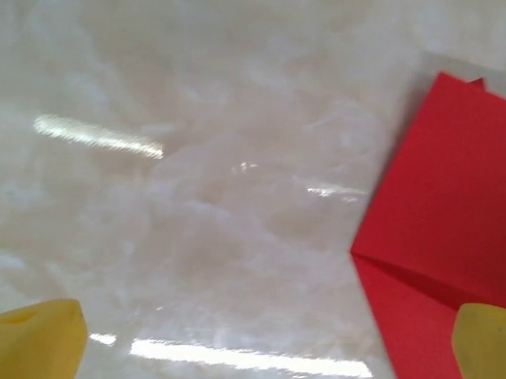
* **the paper plane @ column 467, row 198 left/right of gripper:** right
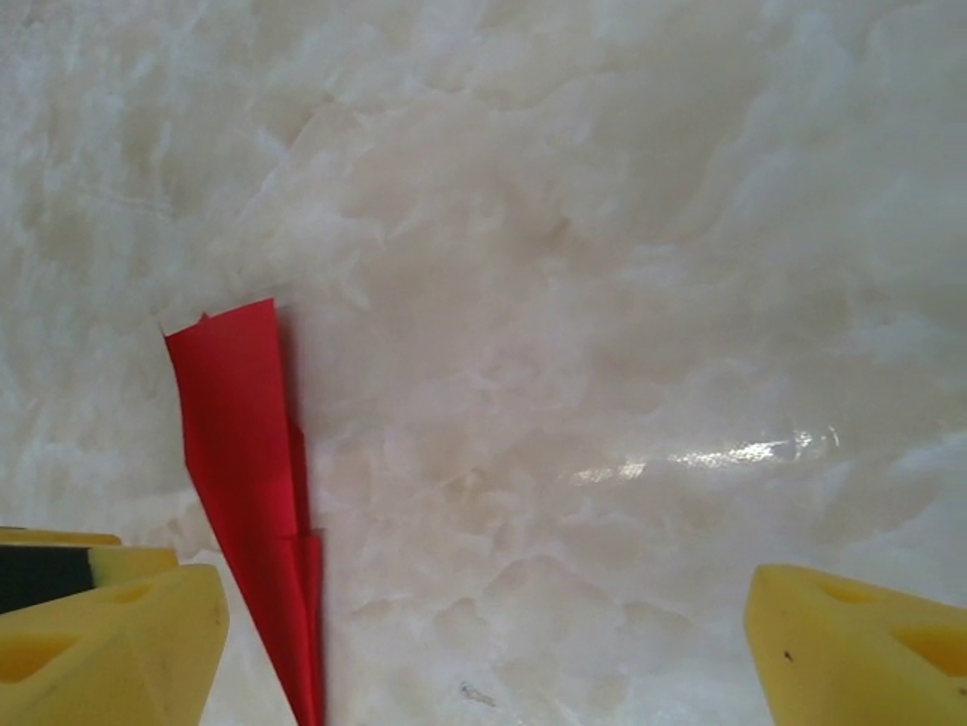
* **the red paper plane @ column 244, row 456 left/right of gripper:** left
